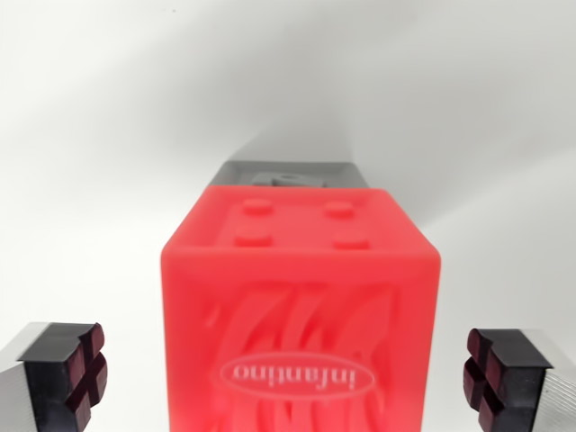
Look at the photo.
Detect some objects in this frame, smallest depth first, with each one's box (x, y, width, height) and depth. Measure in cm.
1. red toy block: [162, 186, 278, 246]; 9.3 cm
2. gray toy block: [211, 160, 157, 28]; 18.1 cm

